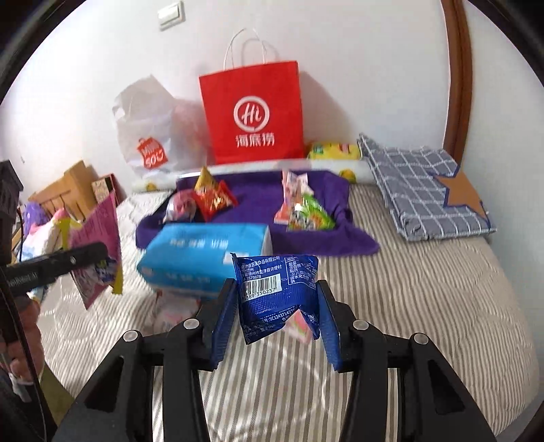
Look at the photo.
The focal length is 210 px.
The blue snack packet at x=277, y=292 appears at a camera distance of ten centimetres.
In this image, the depth of the green packet at x=308, y=218 is roughly twenty-six centimetres.
The blue tissue pack at x=207, y=258 lies at roughly twenty-one centimetres from the camera.
The actual distance between the spot at pixel x=332, y=270 and the blue snack packet at x=277, y=292 is close to seventeen centimetres.
